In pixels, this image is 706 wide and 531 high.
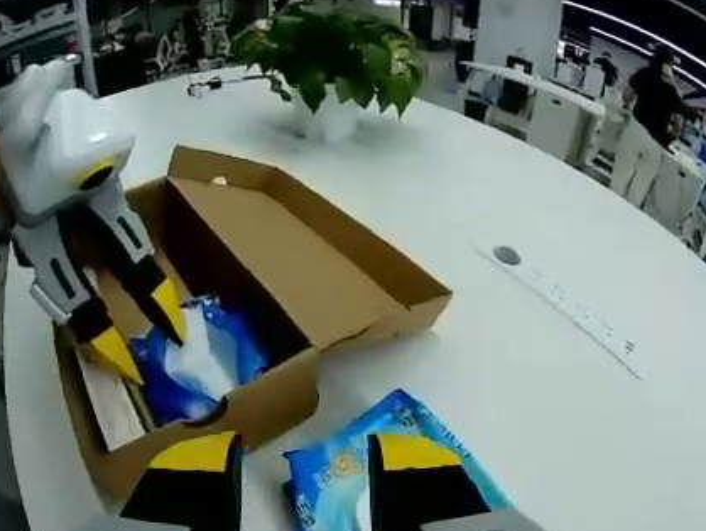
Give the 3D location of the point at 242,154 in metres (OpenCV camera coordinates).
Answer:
(-0.205, -0.213, 0.630)

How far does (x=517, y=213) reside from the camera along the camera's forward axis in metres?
0.551

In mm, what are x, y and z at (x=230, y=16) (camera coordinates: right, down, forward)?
(-1909, -4317, 4742)

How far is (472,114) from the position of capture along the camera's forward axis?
138.79 inches

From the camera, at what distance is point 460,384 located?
29.6cm

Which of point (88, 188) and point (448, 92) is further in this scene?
point (448, 92)

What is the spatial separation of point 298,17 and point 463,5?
19.067 feet

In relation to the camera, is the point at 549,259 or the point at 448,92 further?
the point at 448,92

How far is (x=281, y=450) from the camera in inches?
9.25

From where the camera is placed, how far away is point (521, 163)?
746mm

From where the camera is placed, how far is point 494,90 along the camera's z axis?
12.652ft

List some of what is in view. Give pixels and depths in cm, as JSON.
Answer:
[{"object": "box", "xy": [286, 278], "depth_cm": 26.9}, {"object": "round socket plate", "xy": [505, 256], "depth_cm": 45.2}, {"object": "potted plant", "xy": [328, 49], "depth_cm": 54.7}]

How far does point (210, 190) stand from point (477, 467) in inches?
14.92

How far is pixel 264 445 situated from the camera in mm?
235

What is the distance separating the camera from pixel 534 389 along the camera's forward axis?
295 millimetres

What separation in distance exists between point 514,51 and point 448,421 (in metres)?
5.664

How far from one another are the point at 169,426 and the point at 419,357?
22.5 centimetres

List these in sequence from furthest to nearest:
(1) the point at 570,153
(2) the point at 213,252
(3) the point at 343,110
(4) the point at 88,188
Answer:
(1) the point at 570,153 → (3) the point at 343,110 → (2) the point at 213,252 → (4) the point at 88,188
